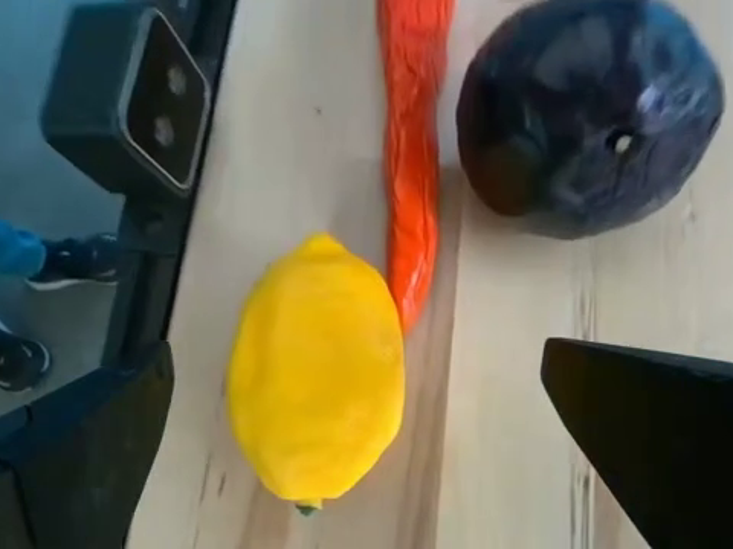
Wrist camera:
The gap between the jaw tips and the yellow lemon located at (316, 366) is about sixteen millimetres.
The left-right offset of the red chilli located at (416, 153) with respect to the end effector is twenty-two millimetres to the right.
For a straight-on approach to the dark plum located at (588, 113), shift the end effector fifty-four millimetres to the right and fifty-one millimetres up.
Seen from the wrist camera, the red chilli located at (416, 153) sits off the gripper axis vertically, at thirty-six millimetres up.
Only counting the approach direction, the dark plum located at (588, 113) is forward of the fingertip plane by twenty-seven millimetres.
